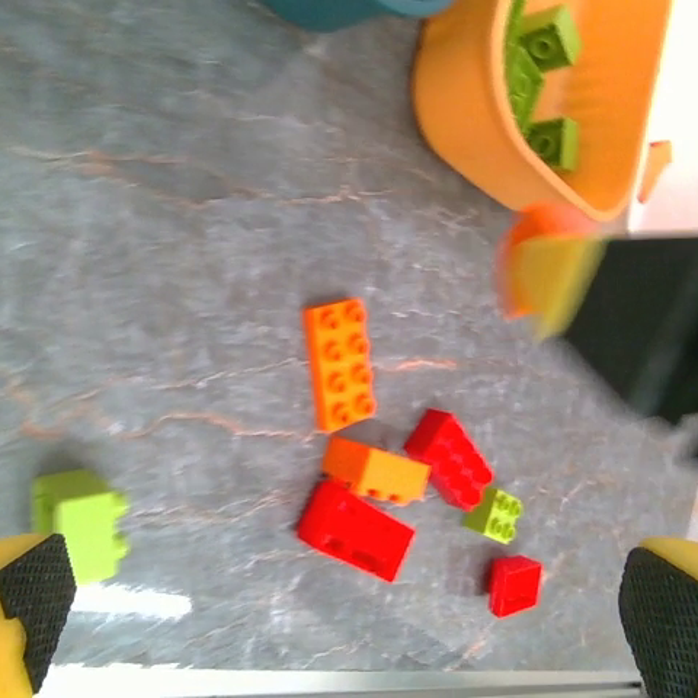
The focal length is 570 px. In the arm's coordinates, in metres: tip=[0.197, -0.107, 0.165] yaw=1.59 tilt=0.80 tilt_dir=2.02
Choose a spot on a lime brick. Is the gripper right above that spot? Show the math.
Lime brick: at (76, 505)
Spot straight below the gripper: (58, 403)
Offset right in the image ≈ -0.006 m (measured parallel to the ground, though from here the point appears right of the landing spot)
Offset up in the image ≈ -0.028 m
Image right, in the arm's axes = (cos(yaw), sin(yaw)) = (cos(1.59), sin(1.59)) = (-0.019, 1.000)
Image up, in the arm's axes = (-sin(yaw), cos(yaw)) = (-1.000, -0.019)
Move = offset right · image right + offset up · image up = -0.006 · (-0.019, 1.000) + (-0.028) · (-1.000, -0.019) = (0.028, -0.005) m
Goal = tip + move = (0.197, -0.107) + (0.028, -0.005) = (0.225, -0.112) m
Distance to move = √(0.028² + (-0.005)²) = 0.028 m
Lined up (within 0.02 m)? 0.028 ≥ 0.02, so no
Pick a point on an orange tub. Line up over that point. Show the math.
Orange tub: at (605, 90)
Spot straight below the gripper: (58, 403)
Offset right in the image ≈ 0.344 m
Offset up in the image ≈ 0.162 m
Image right, in the arm's axes = (cos(yaw), sin(yaw)) = (cos(1.59), sin(1.59)) = (-0.019, 1.000)
Image up, in the arm's axes = (-sin(yaw), cos(yaw)) = (-1.000, -0.019)
Move = offset right · image right + offset up · image up = 0.344 · (-0.019, 1.000) + 0.162 · (-1.000, -0.019) = (-0.169, 0.341) m
Goal = tip + move = (0.197, -0.107) + (-0.169, 0.341) = (0.028, 0.234) m
Distance to move = √((-0.169)² + 0.341²) = 0.381 m
Lined up before the move (within 0.02 m)? 0.381 ≥ 0.02, so no
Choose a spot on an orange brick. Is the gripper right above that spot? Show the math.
Orange brick: at (338, 338)
Spot straight below the gripper: (58, 403)
Offset right in the image ≈ 0.128 m
Offset up in the image ≈ 0.014 m
Image right, in the arm's axes = (cos(yaw), sin(yaw)) = (cos(1.59), sin(1.59)) = (-0.019, 1.000)
Image up, in the arm's axes = (-sin(yaw), cos(yaw)) = (-1.000, -0.019)
Move = offset right · image right + offset up · image up = 0.128 · (-0.019, 1.000) + 0.014 · (-1.000, -0.019) = (-0.016, 0.128) m
Goal = tip + move = (0.197, -0.107) + (-0.016, 0.128) = (0.181, 0.021) m
Distance to move = √((-0.016)² + 0.128²) = 0.129 m
Lined up (within 0.02 m)? 0.129 ≥ 0.02, so no
